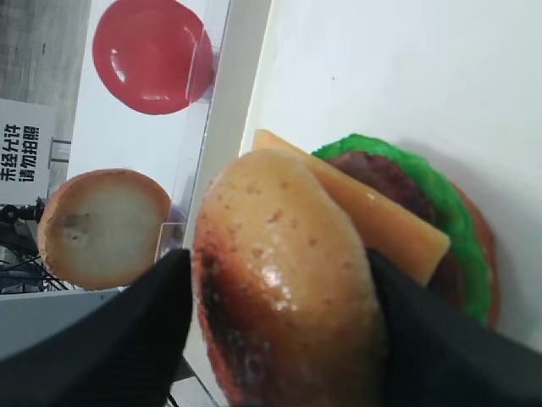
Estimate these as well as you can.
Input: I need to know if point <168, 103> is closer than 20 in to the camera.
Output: yes
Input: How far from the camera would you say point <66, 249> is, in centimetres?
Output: Point <66, 249> sits about 28.8 cm away.
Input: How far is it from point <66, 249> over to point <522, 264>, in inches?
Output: I get 10.7 in.
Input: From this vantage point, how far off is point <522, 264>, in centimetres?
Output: The depth is 14.3 cm.
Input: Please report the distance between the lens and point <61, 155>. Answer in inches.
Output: Point <61, 155> sits about 114.5 in away.
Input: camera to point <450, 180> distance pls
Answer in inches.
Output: It's 6.5 in away.
